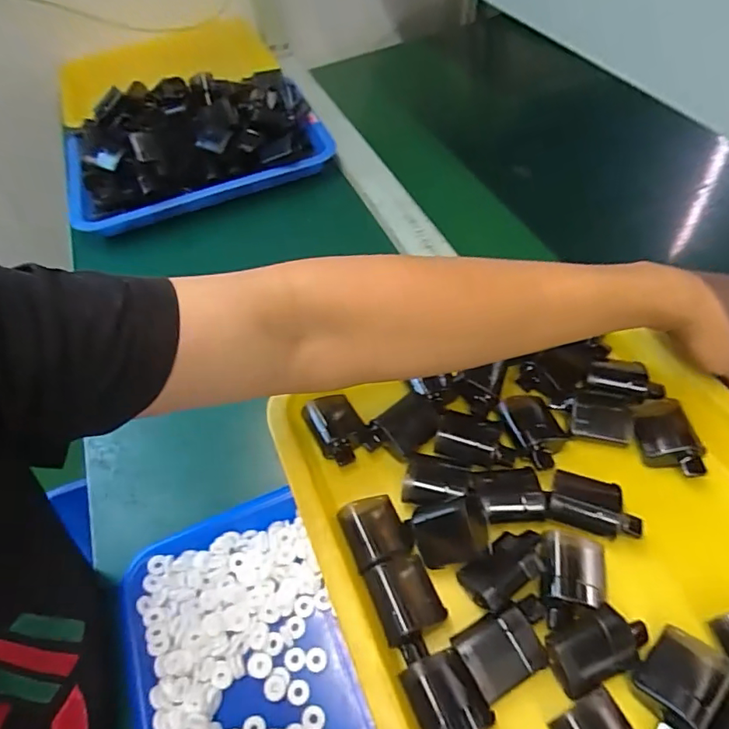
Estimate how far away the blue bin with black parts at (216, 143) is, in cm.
68.6
